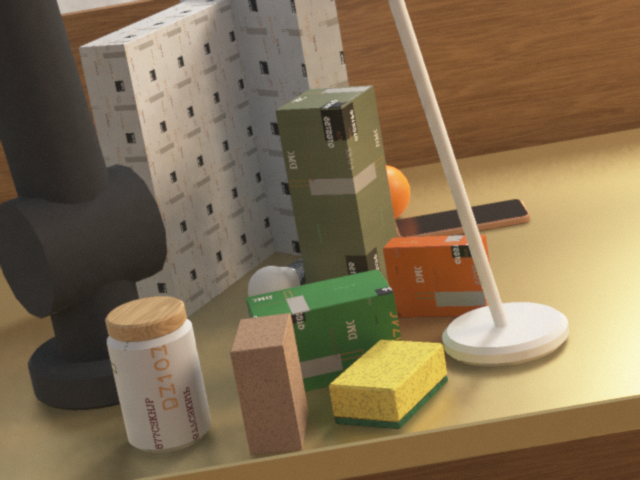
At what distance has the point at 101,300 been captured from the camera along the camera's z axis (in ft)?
4.684

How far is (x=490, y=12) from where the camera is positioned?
199.2 centimetres

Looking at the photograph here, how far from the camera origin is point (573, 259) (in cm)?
158.9

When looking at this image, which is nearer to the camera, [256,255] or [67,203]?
[67,203]

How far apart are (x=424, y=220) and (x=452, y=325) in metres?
0.346

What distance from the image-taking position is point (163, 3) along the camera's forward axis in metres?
1.973

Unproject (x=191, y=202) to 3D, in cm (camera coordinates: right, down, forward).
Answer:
(-12.9, -3.8, 161.9)

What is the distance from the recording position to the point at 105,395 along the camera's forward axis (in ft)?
4.661

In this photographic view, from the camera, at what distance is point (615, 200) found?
174.2 cm

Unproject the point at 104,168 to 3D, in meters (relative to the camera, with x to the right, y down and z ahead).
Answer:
(-0.192, -0.064, 1.435)

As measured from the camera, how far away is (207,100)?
5.397 feet

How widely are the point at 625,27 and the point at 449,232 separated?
456 mm

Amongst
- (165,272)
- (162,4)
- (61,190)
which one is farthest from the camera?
(162,4)

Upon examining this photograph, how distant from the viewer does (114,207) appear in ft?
4.650

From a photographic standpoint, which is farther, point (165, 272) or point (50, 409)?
point (165, 272)

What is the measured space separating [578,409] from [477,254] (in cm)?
17.5

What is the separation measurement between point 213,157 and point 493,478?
29.72 inches

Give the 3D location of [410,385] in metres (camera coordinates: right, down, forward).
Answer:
(0.073, 0.117, 1.297)

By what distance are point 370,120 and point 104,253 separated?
0.310m

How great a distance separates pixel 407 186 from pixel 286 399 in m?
0.570

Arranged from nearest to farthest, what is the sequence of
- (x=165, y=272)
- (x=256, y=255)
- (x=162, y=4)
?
(x=165, y=272) → (x=256, y=255) → (x=162, y=4)

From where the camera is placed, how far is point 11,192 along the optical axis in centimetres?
203.8

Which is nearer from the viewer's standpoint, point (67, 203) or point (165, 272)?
point (67, 203)
